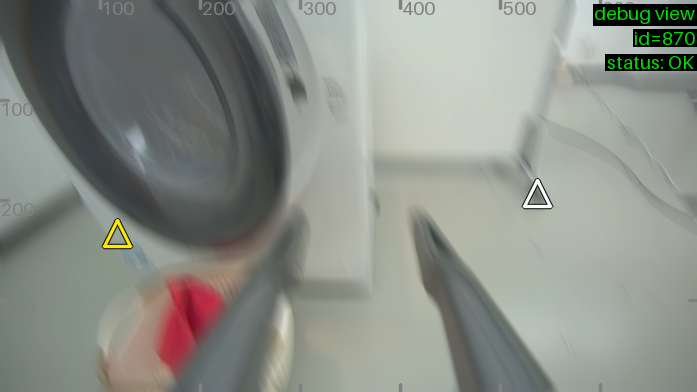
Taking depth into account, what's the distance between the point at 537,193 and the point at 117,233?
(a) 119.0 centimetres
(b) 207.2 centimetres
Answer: a
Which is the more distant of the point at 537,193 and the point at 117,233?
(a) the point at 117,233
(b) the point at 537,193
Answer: b
